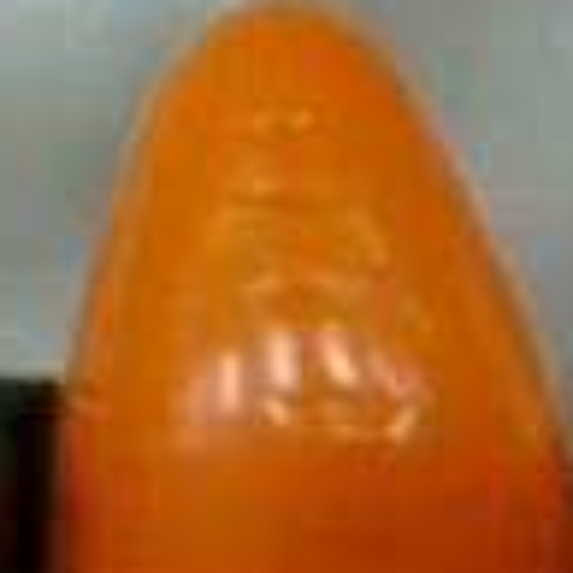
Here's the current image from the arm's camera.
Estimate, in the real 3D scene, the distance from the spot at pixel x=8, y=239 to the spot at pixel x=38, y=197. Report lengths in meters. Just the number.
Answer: 0.006
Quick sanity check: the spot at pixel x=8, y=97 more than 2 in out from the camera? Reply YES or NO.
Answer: YES
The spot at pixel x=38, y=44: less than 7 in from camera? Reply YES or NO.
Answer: YES
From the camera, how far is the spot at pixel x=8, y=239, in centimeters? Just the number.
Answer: 10.5
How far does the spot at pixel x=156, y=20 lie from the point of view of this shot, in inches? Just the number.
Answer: 3.9
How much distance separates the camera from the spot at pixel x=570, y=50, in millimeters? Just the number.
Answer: 100
